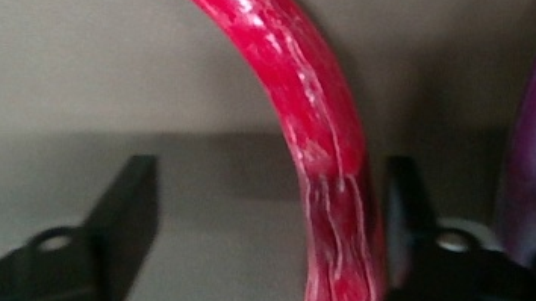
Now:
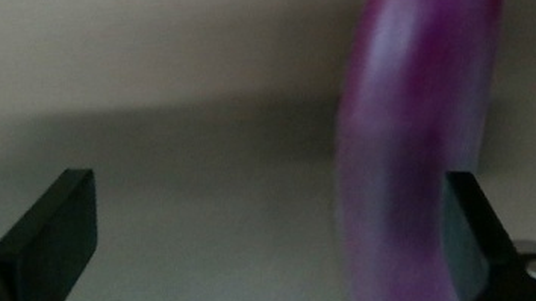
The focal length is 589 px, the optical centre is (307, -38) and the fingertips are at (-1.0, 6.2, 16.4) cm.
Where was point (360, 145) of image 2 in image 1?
out of view
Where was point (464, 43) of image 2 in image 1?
out of view
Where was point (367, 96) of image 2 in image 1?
out of view
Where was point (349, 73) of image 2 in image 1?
[520, 132]
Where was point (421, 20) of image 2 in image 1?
out of view
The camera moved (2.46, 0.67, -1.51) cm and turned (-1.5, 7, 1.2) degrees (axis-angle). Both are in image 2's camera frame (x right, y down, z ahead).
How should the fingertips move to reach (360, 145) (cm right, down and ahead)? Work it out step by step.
Same point in image 1: out of view, so can't triangulate
Depth by eye ~ 16.7 cm
Right of the camera = (x - centre x) * depth / focal length = (360 - 307) * 16.7 / 589 = 1.5 cm
Down from the camera = (y - centre y) * depth / focal length = (145 - (-38)) * 16.7 / 589 = 5.2 cm
From the fingertips = (right, down, depth) - fingertips = (1.5, 5.2, 16.7) - (-1.0, 6.2, 16.4) = (2.5, -1.0, 0.3) cm
Between the fingers? maybe
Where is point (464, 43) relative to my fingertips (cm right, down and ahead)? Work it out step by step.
Same point in image 1: out of view, so can't triangulate
Depth by eye ~ 15.9 cm
Right of the camera = (x - centre x) * depth / focal length = (464 - 307) * 15.9 / 589 = 4.2 cm
Down from the camera = (y - centre y) * depth / focal length = (43 - (-38)) * 15.9 / 589 = 2.2 cm
From the fingertips = (right, down, depth) - fingertips = (4.2, 2.2, 15.9) - (-1.0, 6.2, 16.4) = (5.2, -4.0, -0.5) cm
Between the fingers? no
